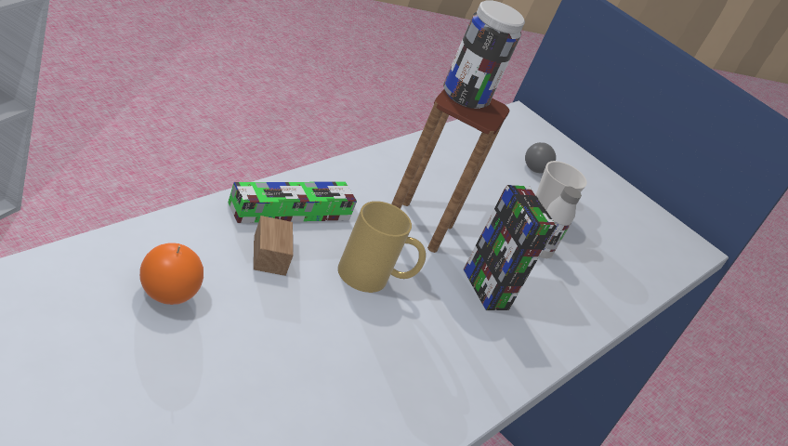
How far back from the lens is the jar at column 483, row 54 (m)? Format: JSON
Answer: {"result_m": 1.30}
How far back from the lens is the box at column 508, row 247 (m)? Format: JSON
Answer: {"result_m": 1.35}
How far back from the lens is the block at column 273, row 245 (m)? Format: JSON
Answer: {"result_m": 1.28}
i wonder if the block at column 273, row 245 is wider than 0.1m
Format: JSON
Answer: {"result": false}
